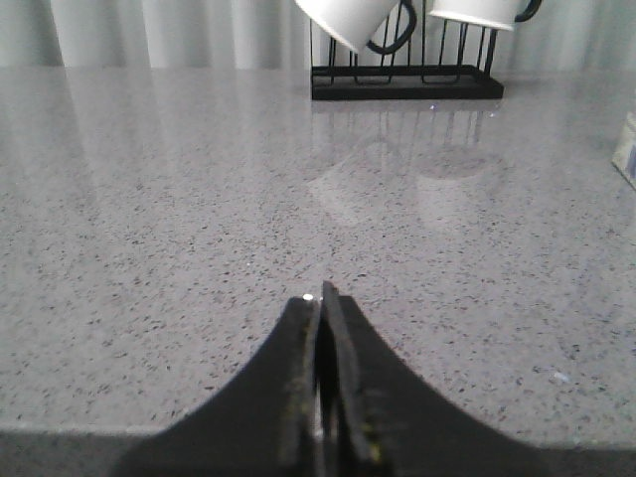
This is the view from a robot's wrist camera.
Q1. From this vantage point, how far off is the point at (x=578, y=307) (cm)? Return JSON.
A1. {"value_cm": 23.4}

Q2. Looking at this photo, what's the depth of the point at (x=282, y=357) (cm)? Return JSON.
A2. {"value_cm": 8.8}

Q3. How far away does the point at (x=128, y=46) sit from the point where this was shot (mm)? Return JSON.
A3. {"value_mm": 752}

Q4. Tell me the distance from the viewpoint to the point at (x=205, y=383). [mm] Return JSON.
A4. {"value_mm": 193}

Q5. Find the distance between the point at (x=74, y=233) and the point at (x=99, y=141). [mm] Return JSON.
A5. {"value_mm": 176}

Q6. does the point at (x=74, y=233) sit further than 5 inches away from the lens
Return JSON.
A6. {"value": true}

